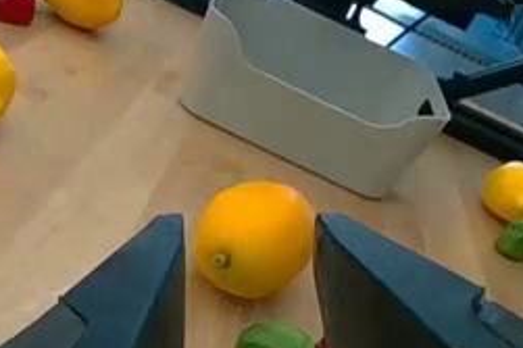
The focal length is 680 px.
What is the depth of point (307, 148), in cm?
49.8
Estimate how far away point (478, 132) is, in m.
0.721
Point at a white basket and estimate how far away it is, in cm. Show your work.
Pixel: (303, 117)
Opposite edges: (201, 38), (425, 145)
Apparent size = √((425 - 201)² + (145 - 38)²) = 248 px
True size ≈ 17.7 cm
Depth = focal length · true size / apparent size = 680 · 17.7 / 248 = 48.5 cm
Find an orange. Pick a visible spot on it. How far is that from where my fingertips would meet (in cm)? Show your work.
Where the fingertips would meet: pixel (249, 255), depth ≈ 11.0 cm
Orange: pixel (257, 221), depth ≈ 32.7 cm
Ahead = object depth - fingertip depth = 32.7 - 11.0 = 21.7 cm
Right of the fingertips ≈ 2.4 cm
Down from the fingertips ≈ 2.2 cm
Straight-line distance = √(ahead² + right² + down²) = √(21.7² + 2.4² + 2.2²) = 21.9 cm
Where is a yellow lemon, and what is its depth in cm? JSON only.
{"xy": [517, 188], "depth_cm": 55.3}
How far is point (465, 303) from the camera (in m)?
0.074
